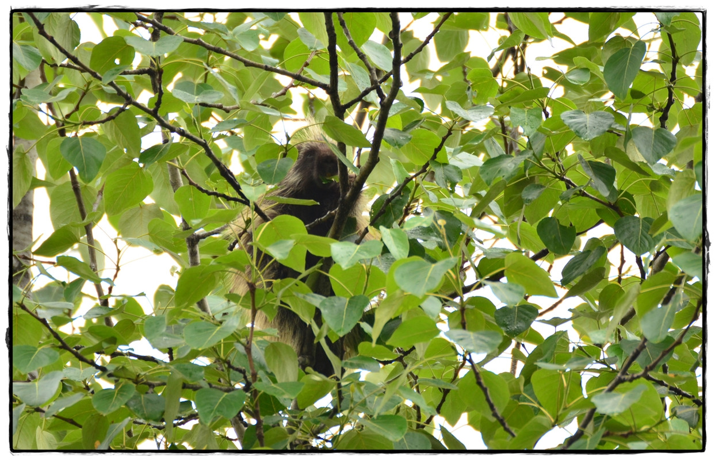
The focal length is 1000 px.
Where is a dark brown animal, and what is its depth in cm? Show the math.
Position in the image: (328, 196)
Endpoints: (300, 363), (309, 141)
Apparent size = √((309 − 300)² + (363 − 141)²) = 222 px
True size ≈ 50.0 cm
Distance from the camera = focal length × true size ÷ apparent size = 1000 × 50.0 ÷ 222 = 225.2 cm
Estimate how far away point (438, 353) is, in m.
1.396
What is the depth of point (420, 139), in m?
1.458
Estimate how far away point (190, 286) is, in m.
1.261
